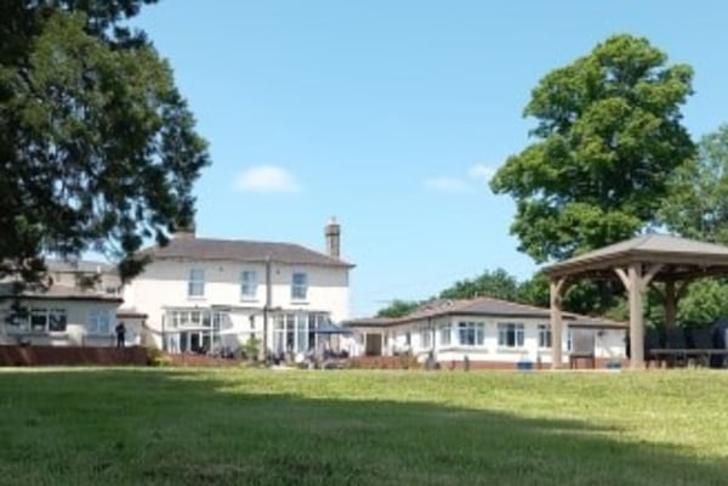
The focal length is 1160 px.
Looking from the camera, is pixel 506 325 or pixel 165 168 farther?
pixel 506 325

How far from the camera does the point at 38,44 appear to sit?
21.0 m

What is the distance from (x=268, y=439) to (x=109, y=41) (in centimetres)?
1538

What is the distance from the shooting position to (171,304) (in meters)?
71.6

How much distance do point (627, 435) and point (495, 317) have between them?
53790 mm

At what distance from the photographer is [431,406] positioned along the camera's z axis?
56.9 ft

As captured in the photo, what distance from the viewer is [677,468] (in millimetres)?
9375

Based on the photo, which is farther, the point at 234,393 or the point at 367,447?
the point at 234,393

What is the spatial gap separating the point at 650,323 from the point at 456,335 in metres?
10.7

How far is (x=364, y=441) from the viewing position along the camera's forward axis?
11.2 metres

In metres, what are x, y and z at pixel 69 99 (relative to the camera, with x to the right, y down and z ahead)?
(-5.50, -2.69, 21.75)

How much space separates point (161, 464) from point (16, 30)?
46.9 feet

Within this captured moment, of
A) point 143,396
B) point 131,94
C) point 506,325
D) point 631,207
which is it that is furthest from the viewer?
point 506,325

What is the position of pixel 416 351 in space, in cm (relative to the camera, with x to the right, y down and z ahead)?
(322, 664, 7106)

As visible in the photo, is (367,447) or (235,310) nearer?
(367,447)

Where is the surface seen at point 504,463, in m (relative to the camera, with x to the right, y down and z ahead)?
(1.14, 1.79, 9.48)

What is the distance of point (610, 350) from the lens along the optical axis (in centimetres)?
6588

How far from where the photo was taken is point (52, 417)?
14188 millimetres

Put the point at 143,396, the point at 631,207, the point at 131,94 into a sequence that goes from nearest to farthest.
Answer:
1. the point at 143,396
2. the point at 131,94
3. the point at 631,207

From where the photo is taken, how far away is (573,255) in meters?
55.6

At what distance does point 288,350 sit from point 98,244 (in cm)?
4466

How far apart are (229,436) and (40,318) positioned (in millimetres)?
53513

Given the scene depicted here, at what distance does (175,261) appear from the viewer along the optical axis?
2827 inches
